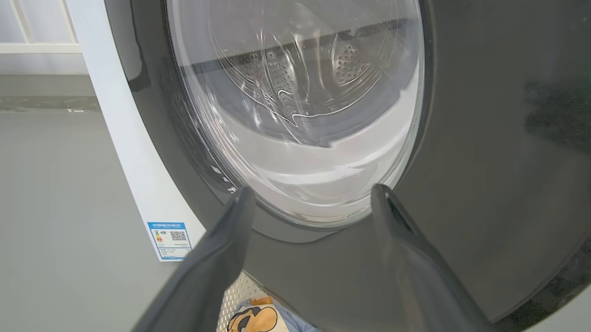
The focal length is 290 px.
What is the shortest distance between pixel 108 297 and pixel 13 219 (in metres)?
0.380

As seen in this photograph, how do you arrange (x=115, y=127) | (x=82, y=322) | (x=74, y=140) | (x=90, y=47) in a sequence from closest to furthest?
(x=90, y=47) → (x=115, y=127) → (x=82, y=322) → (x=74, y=140)

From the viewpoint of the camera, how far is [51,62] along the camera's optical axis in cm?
131.5

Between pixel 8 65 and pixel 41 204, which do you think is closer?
pixel 41 204

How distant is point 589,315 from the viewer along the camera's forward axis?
1.688 feet

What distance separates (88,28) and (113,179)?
60.7 cm

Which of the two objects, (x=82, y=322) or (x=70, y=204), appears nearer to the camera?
(x=82, y=322)

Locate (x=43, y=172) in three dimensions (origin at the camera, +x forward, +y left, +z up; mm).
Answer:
(886, 724, -19)

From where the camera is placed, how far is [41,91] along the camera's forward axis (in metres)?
1.227

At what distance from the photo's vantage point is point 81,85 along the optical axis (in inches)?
50.22

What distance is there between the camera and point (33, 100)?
119.3 centimetres

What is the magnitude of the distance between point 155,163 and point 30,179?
2.145 ft

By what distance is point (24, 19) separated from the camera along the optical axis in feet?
3.646

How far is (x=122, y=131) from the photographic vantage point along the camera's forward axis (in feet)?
1.435

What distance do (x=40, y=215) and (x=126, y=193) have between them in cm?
19.0

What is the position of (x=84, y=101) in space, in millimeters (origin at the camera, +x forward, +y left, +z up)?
(1223, 853, 262)

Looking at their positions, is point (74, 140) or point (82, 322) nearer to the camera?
point (82, 322)

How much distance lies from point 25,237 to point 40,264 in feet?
0.362

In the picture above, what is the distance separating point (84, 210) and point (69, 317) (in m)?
0.292

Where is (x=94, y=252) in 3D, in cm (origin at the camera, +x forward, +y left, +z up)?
(66.1, 42.2, -18.2)

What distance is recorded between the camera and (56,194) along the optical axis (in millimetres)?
810

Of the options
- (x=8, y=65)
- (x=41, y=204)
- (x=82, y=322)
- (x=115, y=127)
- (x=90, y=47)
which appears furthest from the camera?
(x=8, y=65)

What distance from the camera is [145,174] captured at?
0.485 m
